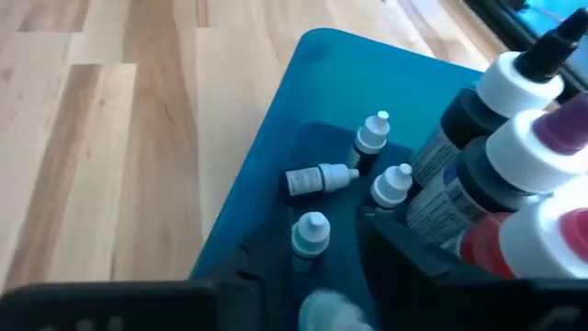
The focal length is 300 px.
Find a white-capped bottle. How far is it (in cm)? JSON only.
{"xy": [370, 141], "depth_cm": 17.0}
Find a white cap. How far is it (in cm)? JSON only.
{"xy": [511, 95], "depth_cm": 11.8}
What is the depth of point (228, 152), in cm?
19.4
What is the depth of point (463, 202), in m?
0.119
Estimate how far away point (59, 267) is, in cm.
14.3
